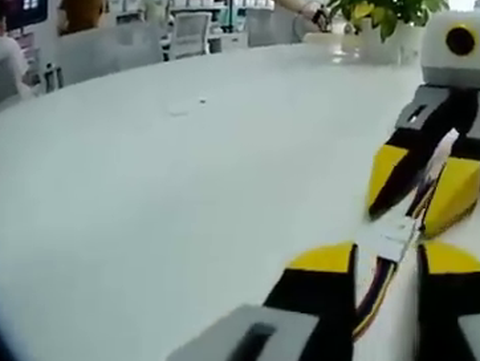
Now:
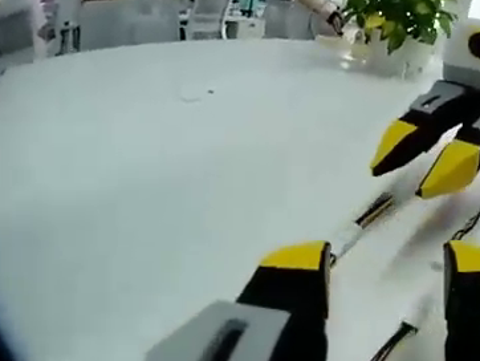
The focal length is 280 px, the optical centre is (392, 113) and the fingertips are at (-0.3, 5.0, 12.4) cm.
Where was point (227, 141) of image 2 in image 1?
[227, 150]
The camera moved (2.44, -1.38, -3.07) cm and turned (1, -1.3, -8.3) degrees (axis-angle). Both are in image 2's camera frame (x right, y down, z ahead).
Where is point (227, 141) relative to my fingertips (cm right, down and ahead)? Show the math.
Same point in image 1: (227, 150)
Lens distortion: too large to triangulate
Depth ~ 25.7 cm
Right of the camera ~ -17.4 cm
Down from the camera ~ 2.9 cm
Offset = (right, down, depth) - fingertips = (-17.4, 2.9, 25.7) - (-0.3, 5.0, 12.4) = (-17.1, -2.1, 13.3) cm
Is that point where the fingertips would close? no
